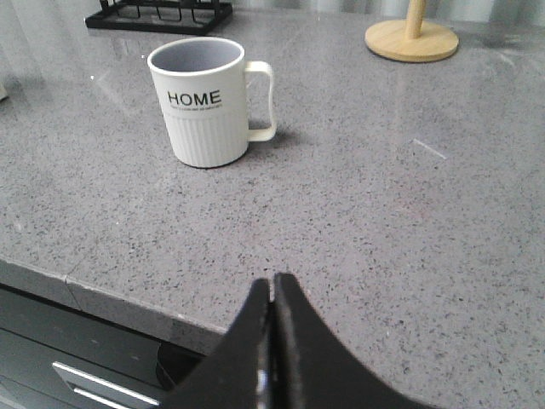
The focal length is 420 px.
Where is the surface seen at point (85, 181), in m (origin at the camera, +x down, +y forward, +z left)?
(-0.012, 0.387, 0.169)

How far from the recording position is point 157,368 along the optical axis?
0.367 meters

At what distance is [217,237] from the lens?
1.071 feet

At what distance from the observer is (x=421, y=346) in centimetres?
25.1

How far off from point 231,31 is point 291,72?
183mm

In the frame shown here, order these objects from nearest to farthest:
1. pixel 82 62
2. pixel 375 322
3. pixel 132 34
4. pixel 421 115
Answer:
pixel 375 322 → pixel 421 115 → pixel 82 62 → pixel 132 34

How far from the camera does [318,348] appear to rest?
0.254 ft

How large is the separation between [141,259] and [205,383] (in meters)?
0.260

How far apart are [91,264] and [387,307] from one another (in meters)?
0.212

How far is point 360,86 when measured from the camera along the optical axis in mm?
511

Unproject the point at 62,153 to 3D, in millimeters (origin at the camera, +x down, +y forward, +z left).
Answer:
(-41, 425, 209)

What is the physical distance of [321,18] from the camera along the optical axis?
2.319 ft

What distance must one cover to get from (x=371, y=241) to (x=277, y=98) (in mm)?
244

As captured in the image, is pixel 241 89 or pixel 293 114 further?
pixel 293 114

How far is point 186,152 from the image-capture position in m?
0.386

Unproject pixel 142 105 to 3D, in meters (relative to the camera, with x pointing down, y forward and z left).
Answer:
(-0.106, 0.497, 0.150)

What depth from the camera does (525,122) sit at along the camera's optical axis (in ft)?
1.423

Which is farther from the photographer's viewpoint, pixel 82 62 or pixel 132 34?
pixel 132 34

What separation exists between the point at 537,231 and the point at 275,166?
0.710 ft

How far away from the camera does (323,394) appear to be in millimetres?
63

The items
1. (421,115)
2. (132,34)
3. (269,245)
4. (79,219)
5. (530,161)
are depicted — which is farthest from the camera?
(132,34)

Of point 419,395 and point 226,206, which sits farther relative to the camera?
point 226,206

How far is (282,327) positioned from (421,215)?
0.274 meters
